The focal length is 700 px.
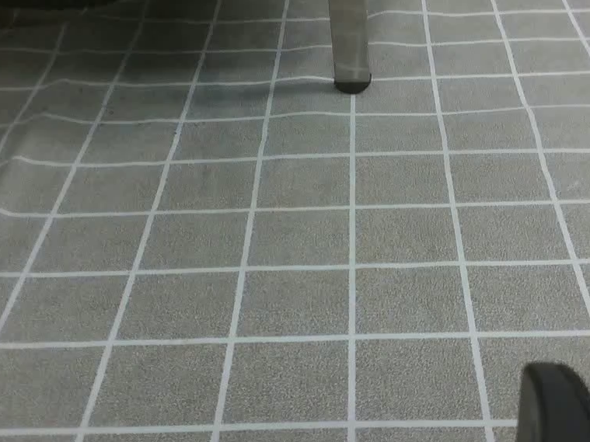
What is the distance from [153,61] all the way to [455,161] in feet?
0.703

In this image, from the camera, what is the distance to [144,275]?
31.9cm

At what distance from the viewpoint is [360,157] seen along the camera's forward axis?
0.370m

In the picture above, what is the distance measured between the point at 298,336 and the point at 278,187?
9.8cm

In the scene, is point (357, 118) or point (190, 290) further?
point (357, 118)

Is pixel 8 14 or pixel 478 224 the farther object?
pixel 8 14

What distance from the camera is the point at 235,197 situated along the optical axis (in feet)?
1.163

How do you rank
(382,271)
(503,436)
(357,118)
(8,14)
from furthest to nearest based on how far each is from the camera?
1. (8,14)
2. (357,118)
3. (382,271)
4. (503,436)

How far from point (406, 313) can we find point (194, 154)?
0.516ft

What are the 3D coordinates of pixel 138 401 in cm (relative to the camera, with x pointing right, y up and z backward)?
(-5.9, -6.9, -26.9)

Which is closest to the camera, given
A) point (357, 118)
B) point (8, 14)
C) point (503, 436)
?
point (503, 436)

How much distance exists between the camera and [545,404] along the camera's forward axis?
0.330 feet

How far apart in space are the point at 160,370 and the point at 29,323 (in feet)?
0.219

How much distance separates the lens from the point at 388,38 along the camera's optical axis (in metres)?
0.462

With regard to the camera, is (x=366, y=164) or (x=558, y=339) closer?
(x=558, y=339)

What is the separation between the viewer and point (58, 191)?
37.1cm

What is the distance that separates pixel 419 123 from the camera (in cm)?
38.8

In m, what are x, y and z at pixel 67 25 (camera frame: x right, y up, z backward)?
(-0.159, 0.137, -0.512)

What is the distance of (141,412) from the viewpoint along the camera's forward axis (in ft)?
0.869

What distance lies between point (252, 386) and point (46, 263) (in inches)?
4.92

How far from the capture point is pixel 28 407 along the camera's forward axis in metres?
0.272

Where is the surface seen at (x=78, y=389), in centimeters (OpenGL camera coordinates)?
(-8.3, -6.5, -27.6)

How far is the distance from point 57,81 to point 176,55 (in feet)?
0.249
